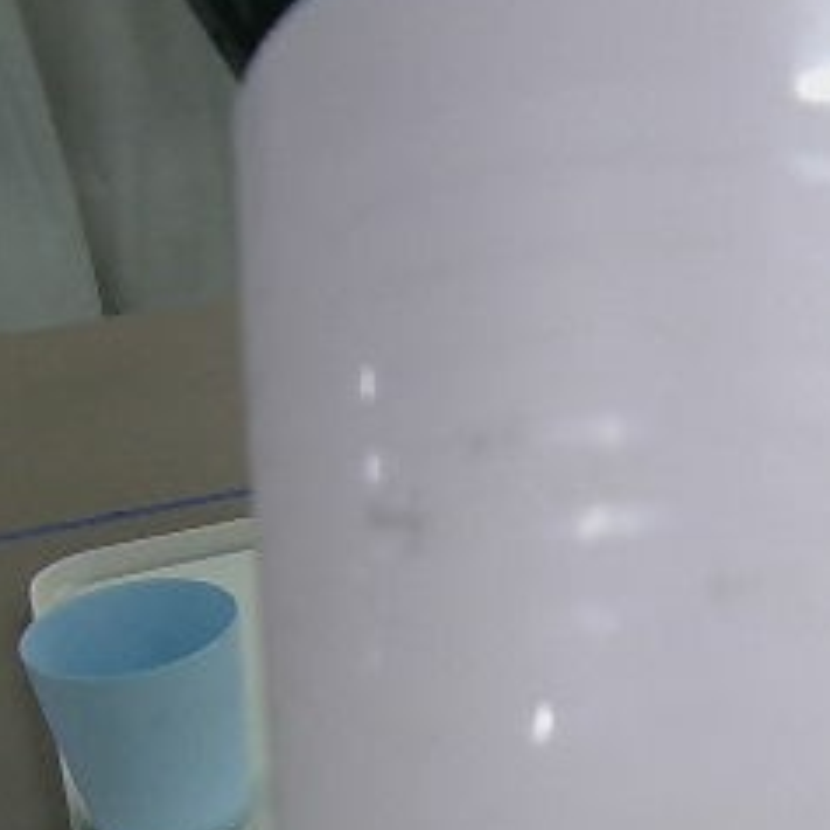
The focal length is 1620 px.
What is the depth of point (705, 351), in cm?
14.1
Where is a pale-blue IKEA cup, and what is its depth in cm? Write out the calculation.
Pixel: (152, 765)
Edges: (64, 753), (241, 679)
Apparent size = √((241 − 64)² + (753 − 679)²) = 192 px
Actual size ≈ 6.8 cm
Depth = focal length × actual size / apparent size = 1620 × 6.8 / 192 = 57.4 cm
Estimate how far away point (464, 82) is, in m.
0.146
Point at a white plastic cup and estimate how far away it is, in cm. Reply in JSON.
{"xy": [649, 194], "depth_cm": 14.2}
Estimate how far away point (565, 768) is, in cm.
13.5
